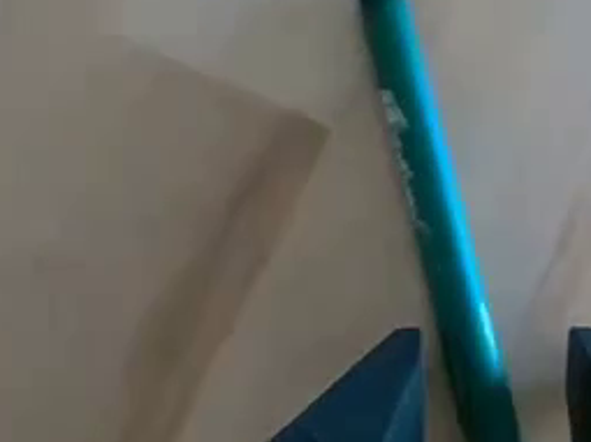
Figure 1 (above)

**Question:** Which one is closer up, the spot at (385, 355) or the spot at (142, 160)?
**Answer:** the spot at (385, 355)

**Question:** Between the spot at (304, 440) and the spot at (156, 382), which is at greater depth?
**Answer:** the spot at (156, 382)

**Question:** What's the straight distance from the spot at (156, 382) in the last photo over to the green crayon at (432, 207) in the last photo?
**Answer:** 46 mm

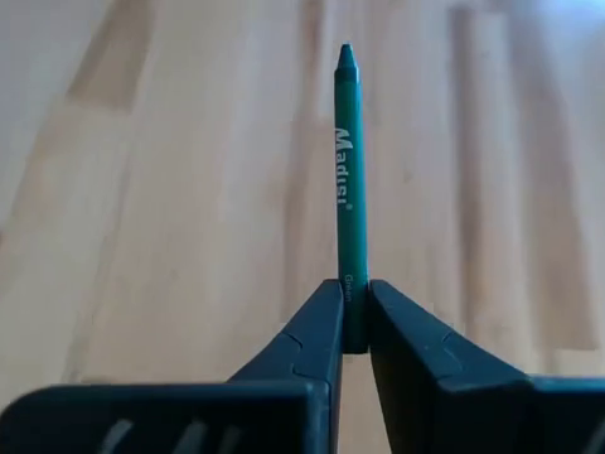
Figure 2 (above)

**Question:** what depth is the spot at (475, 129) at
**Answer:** 244 mm

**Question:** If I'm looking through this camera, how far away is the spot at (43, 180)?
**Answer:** 185 mm

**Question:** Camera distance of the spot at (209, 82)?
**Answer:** 216 mm

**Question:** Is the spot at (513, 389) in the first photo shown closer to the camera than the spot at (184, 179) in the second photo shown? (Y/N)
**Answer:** Y

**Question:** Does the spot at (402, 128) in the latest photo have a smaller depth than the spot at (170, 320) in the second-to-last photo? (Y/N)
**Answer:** N

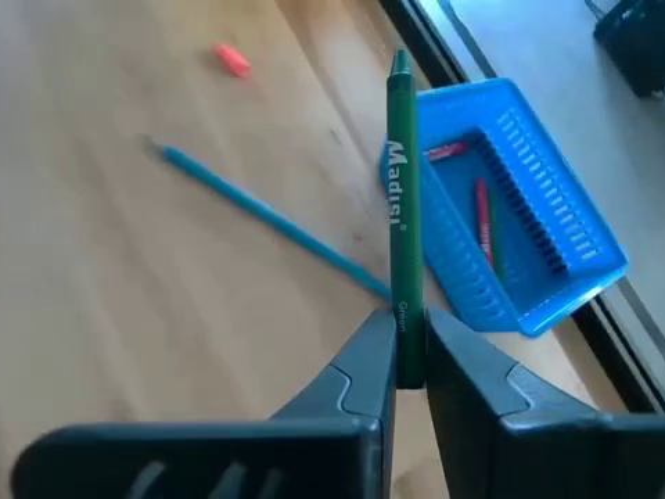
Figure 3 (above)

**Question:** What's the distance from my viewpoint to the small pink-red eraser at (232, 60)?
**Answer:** 287 mm

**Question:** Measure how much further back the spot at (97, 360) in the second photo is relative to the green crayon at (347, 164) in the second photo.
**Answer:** 69 mm

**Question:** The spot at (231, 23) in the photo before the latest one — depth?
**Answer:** 229 mm

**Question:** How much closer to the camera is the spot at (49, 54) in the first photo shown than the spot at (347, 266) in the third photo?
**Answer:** 137 mm

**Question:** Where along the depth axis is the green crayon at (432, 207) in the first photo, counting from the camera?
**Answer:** 107 mm

